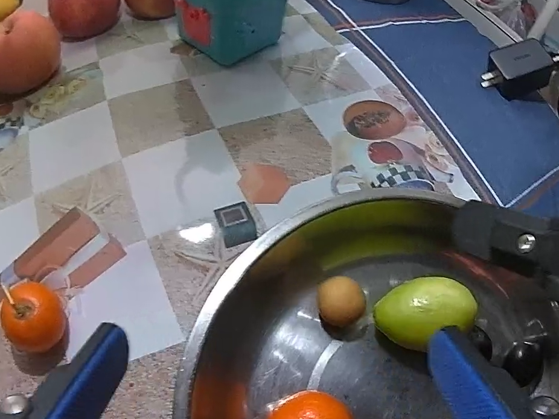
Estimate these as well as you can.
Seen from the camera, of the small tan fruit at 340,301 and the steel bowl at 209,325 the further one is the small tan fruit.
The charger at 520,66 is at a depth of 29 centimetres.
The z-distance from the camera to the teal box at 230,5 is 23 centimetres.
